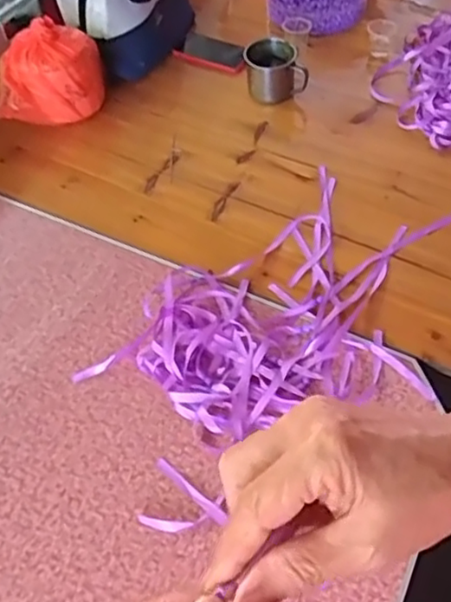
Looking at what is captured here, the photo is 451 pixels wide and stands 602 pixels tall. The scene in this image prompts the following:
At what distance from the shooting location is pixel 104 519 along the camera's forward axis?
67.4 cm

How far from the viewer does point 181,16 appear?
1.127 m

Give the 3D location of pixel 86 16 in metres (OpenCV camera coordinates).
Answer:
(-0.229, -0.466, 1.014)

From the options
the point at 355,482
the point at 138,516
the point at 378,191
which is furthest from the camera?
the point at 378,191

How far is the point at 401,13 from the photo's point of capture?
3.733 ft

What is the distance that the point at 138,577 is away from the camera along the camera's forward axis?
64.2 centimetres

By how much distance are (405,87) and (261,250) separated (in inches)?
16.08

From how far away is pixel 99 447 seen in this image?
2.344 ft

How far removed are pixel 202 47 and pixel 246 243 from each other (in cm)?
49.9

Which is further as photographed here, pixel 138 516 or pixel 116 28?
pixel 116 28

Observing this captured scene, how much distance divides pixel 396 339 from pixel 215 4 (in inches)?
34.43

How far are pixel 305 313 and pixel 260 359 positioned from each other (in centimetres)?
8.7

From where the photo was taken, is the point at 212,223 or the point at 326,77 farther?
the point at 326,77

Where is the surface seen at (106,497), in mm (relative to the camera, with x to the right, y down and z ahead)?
(-119, 197, 685)

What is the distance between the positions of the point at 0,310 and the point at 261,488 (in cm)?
61.4

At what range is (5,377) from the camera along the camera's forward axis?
76.5cm

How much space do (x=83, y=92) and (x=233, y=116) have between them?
0.775ft

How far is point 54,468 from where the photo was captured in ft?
2.314

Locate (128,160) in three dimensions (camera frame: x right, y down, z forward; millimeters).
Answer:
(-148, -215, 965)

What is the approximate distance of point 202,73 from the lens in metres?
1.064

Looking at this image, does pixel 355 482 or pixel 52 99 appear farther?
pixel 52 99

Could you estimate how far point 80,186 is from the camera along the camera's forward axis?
94.3 centimetres

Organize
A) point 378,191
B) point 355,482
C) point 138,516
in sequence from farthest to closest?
point 378,191
point 138,516
point 355,482
